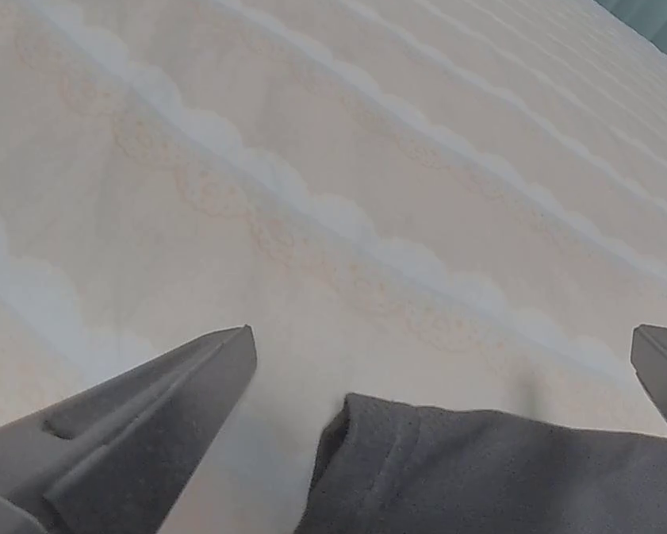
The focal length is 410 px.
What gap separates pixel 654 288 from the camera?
0.614 feet

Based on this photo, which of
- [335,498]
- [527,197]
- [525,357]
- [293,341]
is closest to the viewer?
[335,498]

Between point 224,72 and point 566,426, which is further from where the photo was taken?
point 224,72

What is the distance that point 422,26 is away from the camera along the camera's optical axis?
253mm

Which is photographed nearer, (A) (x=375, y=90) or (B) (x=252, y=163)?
(B) (x=252, y=163)

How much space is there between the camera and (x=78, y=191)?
119 millimetres

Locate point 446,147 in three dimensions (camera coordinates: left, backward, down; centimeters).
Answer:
(-5.4, -18.9, -5.7)

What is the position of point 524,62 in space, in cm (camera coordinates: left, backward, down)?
(-15.7, -28.7, -16.6)

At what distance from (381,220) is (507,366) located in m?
0.070

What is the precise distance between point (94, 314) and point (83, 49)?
0.106 meters

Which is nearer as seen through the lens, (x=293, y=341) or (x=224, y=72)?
(x=293, y=341)

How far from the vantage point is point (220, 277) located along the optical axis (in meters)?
0.124

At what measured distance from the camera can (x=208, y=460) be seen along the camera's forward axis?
0.101m

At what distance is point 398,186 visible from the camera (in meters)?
0.165

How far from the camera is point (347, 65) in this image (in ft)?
0.645

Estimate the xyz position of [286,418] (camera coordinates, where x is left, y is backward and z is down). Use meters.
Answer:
(0.013, -0.111, 0.039)

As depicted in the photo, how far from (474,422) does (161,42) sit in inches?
7.22

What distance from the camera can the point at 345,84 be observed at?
0.187 m

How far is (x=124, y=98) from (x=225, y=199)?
55 mm

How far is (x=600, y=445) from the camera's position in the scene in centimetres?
12.0

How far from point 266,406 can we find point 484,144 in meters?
0.166

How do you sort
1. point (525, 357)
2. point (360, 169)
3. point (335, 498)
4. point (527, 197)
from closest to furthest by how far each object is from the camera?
point (335, 498) < point (525, 357) < point (360, 169) < point (527, 197)

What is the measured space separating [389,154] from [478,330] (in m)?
0.082
